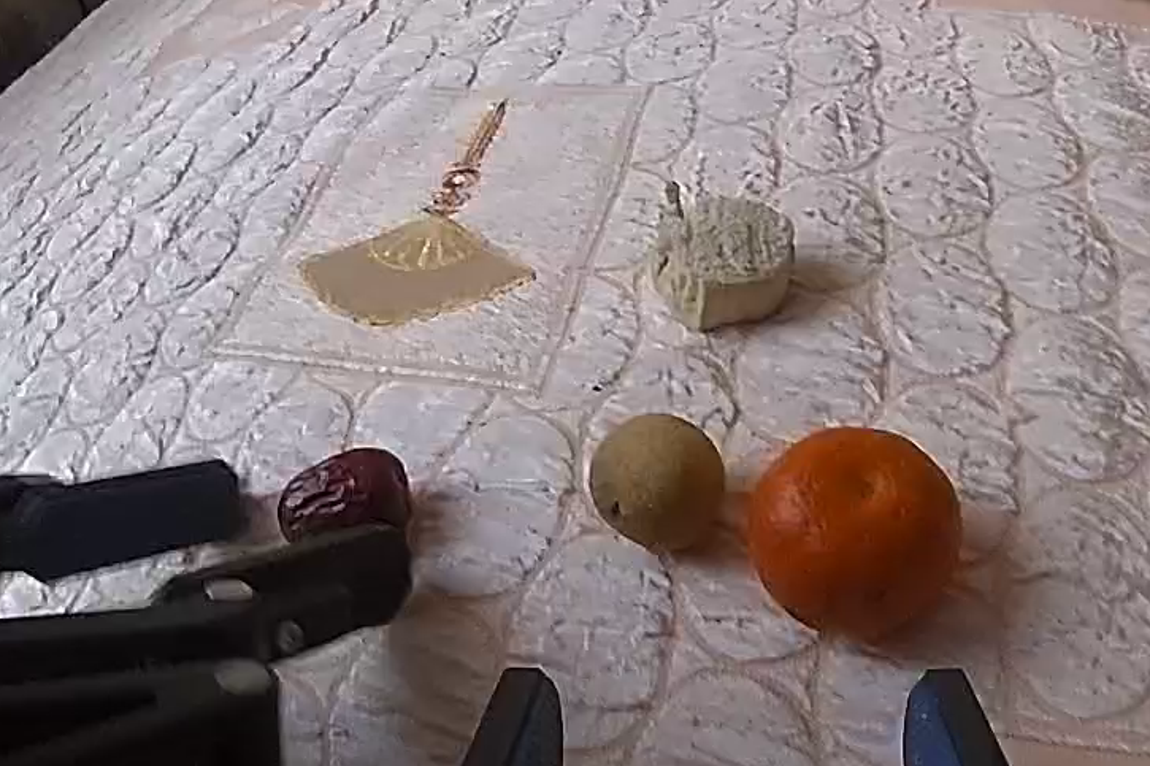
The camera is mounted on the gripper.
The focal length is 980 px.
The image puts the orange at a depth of six inches.
